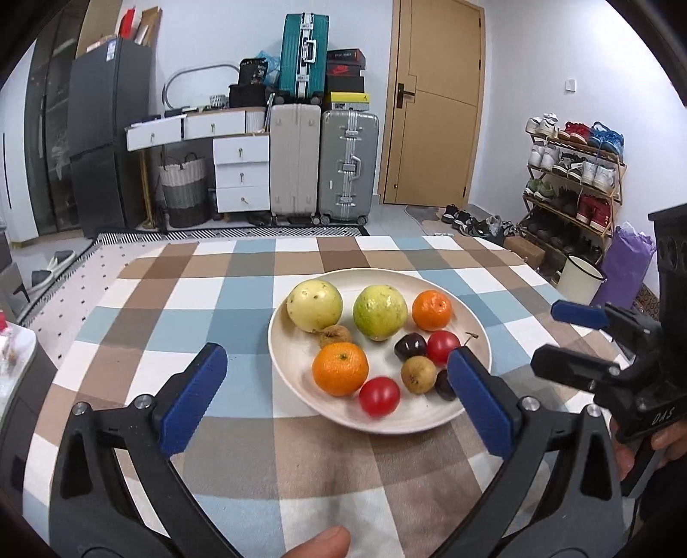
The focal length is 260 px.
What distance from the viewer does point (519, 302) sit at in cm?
35.2

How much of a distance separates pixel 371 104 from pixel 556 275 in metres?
2.009

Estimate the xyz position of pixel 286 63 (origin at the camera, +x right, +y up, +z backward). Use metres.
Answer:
(-0.334, 1.389, -1.366)

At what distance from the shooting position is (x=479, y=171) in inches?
95.42

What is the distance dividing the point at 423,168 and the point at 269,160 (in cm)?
153.4

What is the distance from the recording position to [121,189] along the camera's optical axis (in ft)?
5.072

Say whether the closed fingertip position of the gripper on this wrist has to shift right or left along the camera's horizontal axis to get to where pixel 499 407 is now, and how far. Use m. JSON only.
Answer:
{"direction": "right", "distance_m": 0.051}

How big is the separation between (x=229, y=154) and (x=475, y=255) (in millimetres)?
1675

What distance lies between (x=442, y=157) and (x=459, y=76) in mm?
920

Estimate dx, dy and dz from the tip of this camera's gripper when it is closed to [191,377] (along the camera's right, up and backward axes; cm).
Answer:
(-5.1, -0.4, 5.2)

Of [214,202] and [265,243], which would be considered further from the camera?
[214,202]

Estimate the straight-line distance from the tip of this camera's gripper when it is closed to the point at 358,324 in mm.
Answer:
137

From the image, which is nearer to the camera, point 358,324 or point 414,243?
point 358,324

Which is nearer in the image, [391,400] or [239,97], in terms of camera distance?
[391,400]

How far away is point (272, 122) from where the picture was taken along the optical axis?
1.501 m

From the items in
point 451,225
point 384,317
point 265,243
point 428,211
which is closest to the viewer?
point 384,317

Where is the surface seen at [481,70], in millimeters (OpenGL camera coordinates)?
(1493, 2048, -1822)

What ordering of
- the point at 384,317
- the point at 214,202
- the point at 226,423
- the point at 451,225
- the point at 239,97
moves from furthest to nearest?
the point at 451,225 > the point at 214,202 > the point at 239,97 > the point at 384,317 > the point at 226,423

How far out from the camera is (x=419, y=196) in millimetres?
2553

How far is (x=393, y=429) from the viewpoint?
15.9 cm

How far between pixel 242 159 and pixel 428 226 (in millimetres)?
1535

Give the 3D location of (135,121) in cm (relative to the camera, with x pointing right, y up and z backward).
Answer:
(-150.2, 110.5, -130.3)

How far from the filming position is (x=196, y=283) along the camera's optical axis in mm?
346

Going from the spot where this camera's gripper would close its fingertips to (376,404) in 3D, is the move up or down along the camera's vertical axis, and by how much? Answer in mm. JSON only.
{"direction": "down", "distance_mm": 69}

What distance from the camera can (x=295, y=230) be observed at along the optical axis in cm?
180.6

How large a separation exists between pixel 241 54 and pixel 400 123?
154.8 cm

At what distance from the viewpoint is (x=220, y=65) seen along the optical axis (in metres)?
1.518
